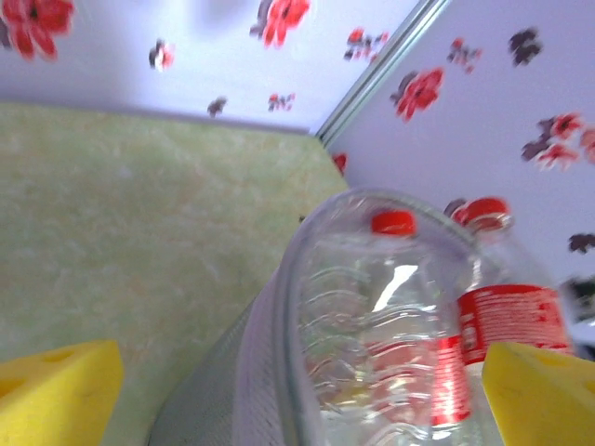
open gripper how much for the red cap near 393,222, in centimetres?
Around 1.6 cm.
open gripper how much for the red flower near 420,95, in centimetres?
Around 6.4 cm.
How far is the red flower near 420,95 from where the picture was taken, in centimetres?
Around 73.6 cm.
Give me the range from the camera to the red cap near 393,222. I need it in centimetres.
Around 24.7 cm.
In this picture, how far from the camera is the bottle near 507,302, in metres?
Around 0.223 m.
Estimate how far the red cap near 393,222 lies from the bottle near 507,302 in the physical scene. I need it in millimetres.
Around 84 mm.
